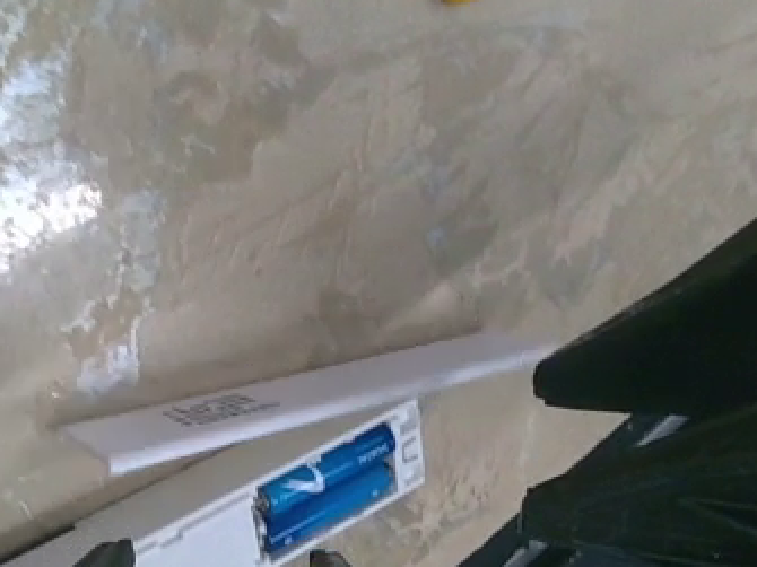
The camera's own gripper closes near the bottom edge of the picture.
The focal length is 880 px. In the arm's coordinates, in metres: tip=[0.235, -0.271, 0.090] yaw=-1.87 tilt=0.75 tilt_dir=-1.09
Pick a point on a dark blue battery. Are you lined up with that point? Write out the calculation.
Dark blue battery: at (315, 477)
Where the gripper would land if it went straight down: (45, 421)
Error right in the picture ≈ 0.065 m
Error up in the picture ≈ -0.023 m
Picture right, in the arm's axes = (cos(yaw), sin(yaw)) = (cos(-1.87), sin(-1.87)) = (-0.295, -0.956)
Picture up, in the arm's axes = (-sin(yaw), cos(yaw)) = (0.956, -0.295)
Move = error right · picture right + error up · picture up = 0.065 · (-0.295, -0.956) + (-0.023) · (0.956, -0.295) = (-0.041, -0.055) m
Goal = tip + move = (0.235, -0.271) + (-0.041, -0.055) = (0.194, -0.326) m
Distance to move = √((-0.041)² + (-0.055)²) = 0.069 m
Lined up (within 0.02 m)? 0.069 ≥ 0.02, so no
